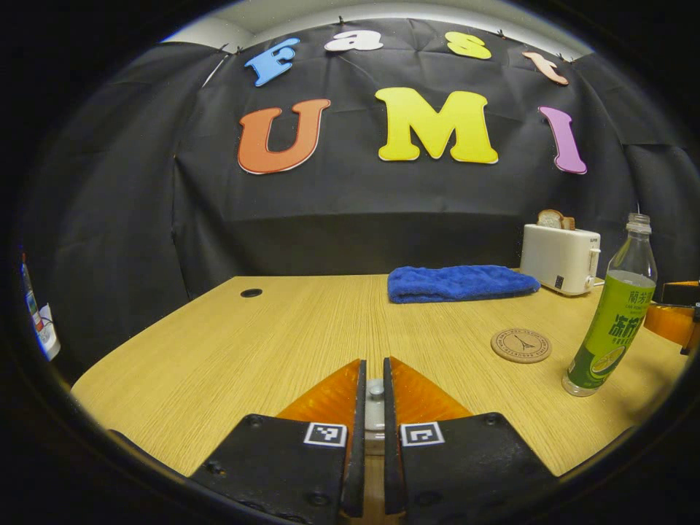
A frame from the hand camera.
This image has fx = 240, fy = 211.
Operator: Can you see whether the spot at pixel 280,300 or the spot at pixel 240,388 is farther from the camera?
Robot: the spot at pixel 280,300
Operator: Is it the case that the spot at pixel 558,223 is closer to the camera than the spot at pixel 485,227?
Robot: yes
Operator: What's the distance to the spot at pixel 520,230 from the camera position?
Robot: ~510 mm
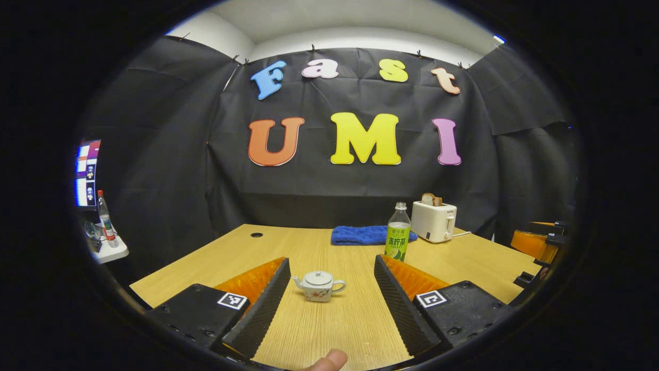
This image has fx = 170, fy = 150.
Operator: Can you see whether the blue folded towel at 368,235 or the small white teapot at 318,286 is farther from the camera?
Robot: the blue folded towel
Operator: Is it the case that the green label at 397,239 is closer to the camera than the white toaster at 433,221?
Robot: yes
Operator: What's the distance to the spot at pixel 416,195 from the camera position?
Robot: ~724 mm
